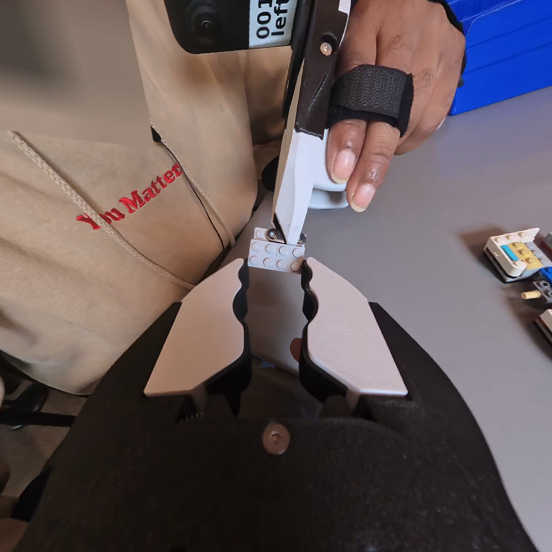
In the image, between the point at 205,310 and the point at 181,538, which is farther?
the point at 205,310

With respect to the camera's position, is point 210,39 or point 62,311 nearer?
point 210,39

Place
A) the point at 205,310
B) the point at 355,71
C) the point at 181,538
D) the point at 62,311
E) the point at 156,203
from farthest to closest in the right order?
the point at 156,203 → the point at 62,311 → the point at 355,71 → the point at 205,310 → the point at 181,538

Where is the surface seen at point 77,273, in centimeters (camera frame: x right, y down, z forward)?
(-16.5, -0.2, 19.3)

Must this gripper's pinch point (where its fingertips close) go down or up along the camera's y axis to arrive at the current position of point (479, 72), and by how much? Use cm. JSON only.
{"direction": "up", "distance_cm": 24.0}

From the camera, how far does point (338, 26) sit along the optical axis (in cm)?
10.5

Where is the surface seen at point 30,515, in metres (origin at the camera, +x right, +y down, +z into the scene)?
(-0.196, 0.191, 0.185)

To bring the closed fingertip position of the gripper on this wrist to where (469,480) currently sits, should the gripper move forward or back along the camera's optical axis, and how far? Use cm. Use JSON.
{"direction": "back", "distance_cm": 9.7}

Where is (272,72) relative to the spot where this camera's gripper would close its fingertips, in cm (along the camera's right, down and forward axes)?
(-0.4, -25.8, 15.9)

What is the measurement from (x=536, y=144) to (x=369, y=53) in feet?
0.889

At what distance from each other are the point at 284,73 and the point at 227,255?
0.847 feet

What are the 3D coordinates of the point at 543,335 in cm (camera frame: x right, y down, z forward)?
(18.1, 4.1, 15.7)

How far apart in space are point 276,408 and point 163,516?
5.85 inches

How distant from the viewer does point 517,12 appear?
239 mm

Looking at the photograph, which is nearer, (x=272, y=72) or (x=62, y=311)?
(x=62, y=311)

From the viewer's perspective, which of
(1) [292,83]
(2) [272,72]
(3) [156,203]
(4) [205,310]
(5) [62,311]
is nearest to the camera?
(4) [205,310]

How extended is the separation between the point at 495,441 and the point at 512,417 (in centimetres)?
1.8

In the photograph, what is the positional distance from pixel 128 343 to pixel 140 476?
0.785 ft

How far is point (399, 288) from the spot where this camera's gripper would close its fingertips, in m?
0.132

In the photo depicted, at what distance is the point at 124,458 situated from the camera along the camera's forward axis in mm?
50

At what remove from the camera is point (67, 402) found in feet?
3.613

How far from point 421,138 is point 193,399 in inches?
7.62

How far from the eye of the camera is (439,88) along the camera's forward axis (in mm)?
133

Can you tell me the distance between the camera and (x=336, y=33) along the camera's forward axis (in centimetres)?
10.5

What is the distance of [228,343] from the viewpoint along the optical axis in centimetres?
7.6

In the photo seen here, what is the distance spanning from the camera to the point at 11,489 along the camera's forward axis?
922 mm

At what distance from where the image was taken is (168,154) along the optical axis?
235mm
